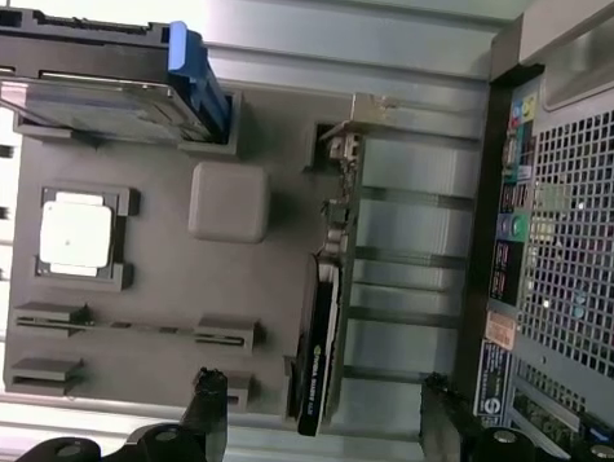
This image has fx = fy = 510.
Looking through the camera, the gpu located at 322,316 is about 25 cm away.
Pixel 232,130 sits 29 cm from the camera.
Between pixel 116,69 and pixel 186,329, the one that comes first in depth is pixel 116,69.
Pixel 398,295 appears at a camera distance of 34 cm.
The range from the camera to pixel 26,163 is 32 cm.
